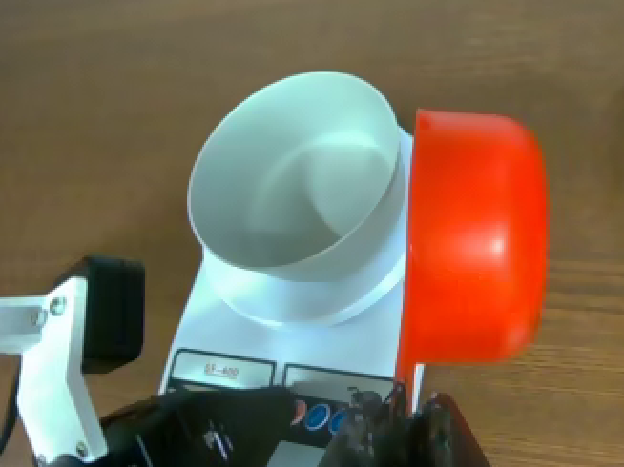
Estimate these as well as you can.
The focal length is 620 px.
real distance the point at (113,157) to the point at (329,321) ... 27.9 cm
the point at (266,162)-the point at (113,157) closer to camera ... the point at (266,162)
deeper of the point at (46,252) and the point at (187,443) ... the point at (46,252)
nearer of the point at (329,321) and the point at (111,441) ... the point at (111,441)
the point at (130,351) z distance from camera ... 27.2 cm
